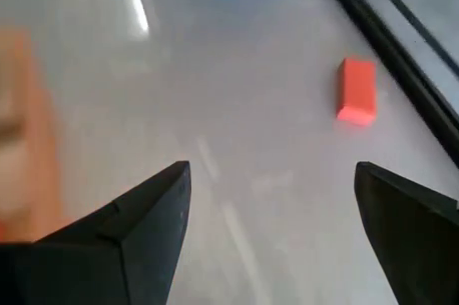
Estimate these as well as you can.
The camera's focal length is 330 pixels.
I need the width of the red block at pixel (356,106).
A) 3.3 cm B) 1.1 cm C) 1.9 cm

A)

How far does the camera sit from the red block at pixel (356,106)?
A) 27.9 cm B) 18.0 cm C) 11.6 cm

A)

